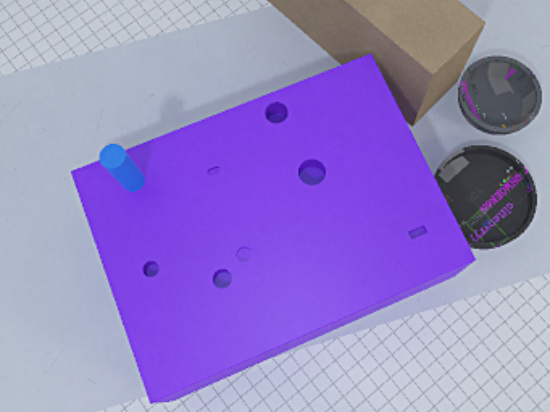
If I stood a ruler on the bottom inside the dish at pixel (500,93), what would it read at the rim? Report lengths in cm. about 1.7 centimeters
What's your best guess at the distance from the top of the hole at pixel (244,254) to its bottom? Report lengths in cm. about 0.3 centimeters
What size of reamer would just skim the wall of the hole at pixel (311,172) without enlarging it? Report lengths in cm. about 1.7 centimeters
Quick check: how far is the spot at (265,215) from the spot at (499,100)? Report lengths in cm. about 19.9 centimeters
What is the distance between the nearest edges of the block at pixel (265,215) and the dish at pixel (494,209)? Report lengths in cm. about 0.5 centimeters
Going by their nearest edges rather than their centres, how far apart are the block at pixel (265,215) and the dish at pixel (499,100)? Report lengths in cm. about 5.3 centimeters
